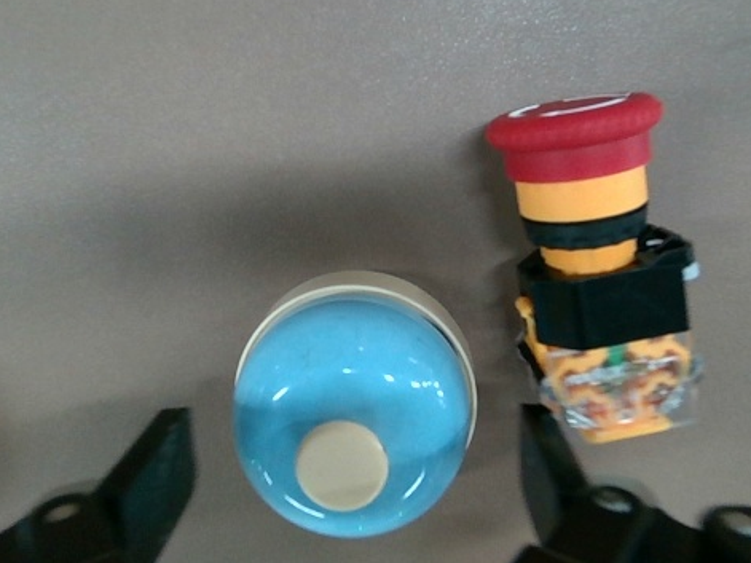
Query: Camera distance of the blue dome bell at pixel 356,402 in millimetres?
Result: 132 millimetres
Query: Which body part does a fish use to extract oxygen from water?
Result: A fish uses its gills to extract oxygen from water.
Query: Need the left-right offset of the blue dome bell at pixel 356,402 wrt the fingertips. [millimetres]
Result: right 2 millimetres
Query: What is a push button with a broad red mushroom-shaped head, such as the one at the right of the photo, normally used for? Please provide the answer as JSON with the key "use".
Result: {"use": "stopping a machine in an emergency"}
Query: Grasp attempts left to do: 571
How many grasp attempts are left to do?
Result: 571 grasp attempts
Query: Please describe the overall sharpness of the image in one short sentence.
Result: The image is somewhat soft and lacks fine detail.
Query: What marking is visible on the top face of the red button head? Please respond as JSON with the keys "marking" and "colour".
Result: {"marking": "curved lines", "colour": "white"}
